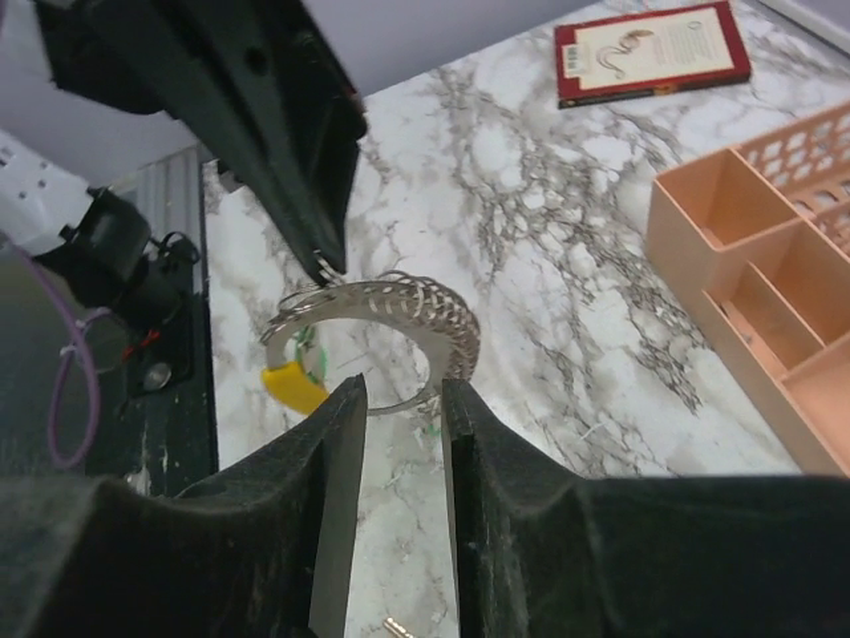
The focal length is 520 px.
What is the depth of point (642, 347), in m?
0.42
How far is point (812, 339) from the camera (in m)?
0.33
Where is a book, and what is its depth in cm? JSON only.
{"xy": [678, 49], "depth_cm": 57.7}
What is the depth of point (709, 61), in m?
0.56
